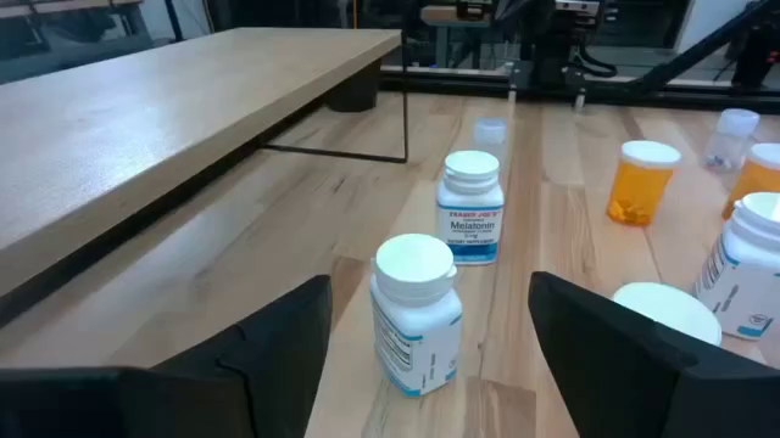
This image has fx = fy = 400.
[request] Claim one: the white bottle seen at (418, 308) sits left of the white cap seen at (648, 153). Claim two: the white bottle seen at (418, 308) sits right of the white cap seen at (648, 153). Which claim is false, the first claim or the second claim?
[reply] the second claim
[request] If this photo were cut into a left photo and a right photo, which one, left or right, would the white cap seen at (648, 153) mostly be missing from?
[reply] left
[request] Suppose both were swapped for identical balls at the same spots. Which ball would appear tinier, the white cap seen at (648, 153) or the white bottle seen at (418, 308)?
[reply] the white cap
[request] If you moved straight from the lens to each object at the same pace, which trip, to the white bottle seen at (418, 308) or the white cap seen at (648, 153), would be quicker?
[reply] the white bottle
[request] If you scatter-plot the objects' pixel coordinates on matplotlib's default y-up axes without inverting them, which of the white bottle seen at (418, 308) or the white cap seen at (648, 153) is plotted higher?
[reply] the white bottle
